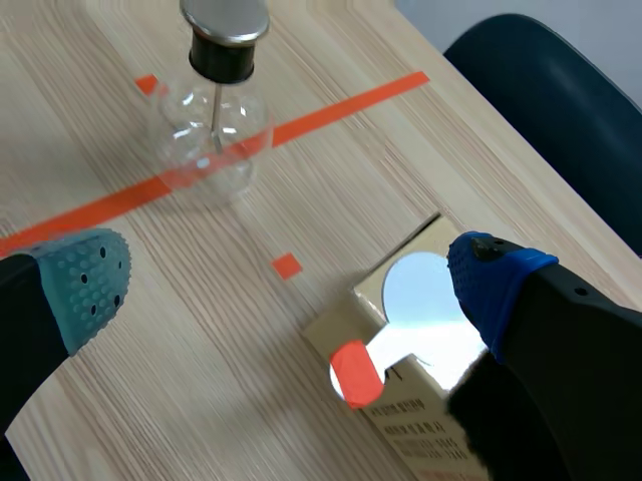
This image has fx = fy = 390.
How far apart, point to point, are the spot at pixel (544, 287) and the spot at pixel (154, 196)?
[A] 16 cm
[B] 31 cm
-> [B]
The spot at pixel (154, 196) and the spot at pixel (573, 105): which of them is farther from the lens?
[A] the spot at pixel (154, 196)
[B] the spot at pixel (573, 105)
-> [B]
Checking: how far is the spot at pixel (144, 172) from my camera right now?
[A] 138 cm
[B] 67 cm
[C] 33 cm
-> [C]
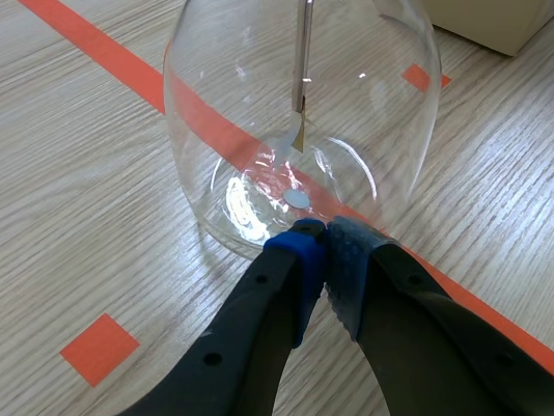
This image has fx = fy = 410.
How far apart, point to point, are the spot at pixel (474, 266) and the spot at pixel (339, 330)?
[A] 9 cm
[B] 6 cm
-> [B]
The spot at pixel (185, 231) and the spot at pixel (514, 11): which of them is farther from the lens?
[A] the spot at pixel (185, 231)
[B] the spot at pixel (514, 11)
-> [B]
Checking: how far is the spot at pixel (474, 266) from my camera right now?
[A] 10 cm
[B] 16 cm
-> [B]
